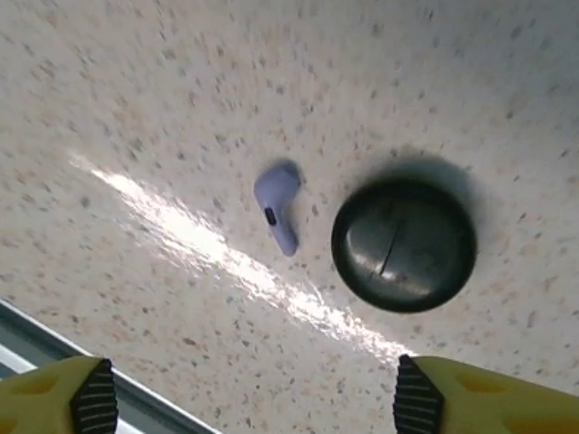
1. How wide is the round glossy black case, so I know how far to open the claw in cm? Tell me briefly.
Somewhere near 4.7 cm.
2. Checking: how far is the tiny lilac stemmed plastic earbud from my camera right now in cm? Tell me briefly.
Approximately 21.2 cm.
